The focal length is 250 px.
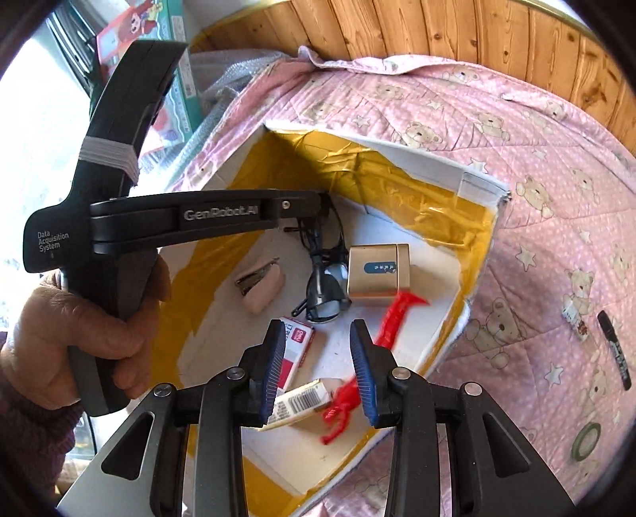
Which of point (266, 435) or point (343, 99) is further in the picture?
point (343, 99)

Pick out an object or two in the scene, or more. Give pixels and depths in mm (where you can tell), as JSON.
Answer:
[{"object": "black marker", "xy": [616, 350]}, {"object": "white box", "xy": [437, 161], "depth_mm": 132}, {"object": "pale stapler", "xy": [260, 284], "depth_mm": 253}, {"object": "barcoded yellow packet", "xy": [298, 404], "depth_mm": 165}, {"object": "gold case", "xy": [378, 275], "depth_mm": 190}]

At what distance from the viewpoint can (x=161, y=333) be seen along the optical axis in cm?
22.0

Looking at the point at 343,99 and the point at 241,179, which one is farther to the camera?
the point at 343,99

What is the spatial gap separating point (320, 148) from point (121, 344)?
205mm

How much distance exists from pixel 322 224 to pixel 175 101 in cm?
51.3

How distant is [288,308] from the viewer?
25.6 cm

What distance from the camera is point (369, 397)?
0.237 feet

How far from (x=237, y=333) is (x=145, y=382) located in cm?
15.8

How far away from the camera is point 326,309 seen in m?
0.22

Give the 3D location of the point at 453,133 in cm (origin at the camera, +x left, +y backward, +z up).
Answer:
(-18.7, -25.7, 17.6)

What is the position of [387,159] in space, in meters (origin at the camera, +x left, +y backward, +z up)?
(-0.053, -0.162, 0.076)

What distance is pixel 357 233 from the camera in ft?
0.85

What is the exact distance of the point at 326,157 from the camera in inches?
8.10

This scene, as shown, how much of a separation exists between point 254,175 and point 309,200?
0.340 feet

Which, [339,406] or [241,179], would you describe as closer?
[339,406]

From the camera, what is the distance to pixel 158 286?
116mm

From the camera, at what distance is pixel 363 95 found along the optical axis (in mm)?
338
